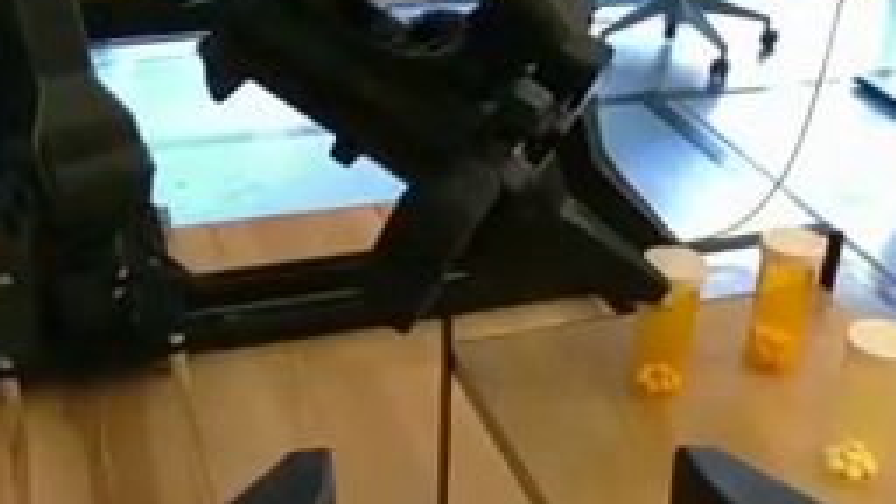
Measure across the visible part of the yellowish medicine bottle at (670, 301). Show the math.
True size ~ 6.5 cm
Edge pixels: (660, 398), (677, 245)
Apparent size = sqrt((677 - 660)**2 + (398 - 245)**2) = 154 px
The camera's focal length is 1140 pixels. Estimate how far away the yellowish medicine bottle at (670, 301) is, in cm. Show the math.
Distance from the camera = focal length * true size / apparent size = 1140 * 6.5 / 154 = 48.1 cm
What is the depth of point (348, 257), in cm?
83.2
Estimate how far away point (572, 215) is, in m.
0.447
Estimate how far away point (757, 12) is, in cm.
372.4
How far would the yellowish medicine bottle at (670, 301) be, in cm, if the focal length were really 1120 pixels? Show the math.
Distance from the camera = focal length * true size / apparent size = 1120 * 6.5 / 154 = 47.3 cm
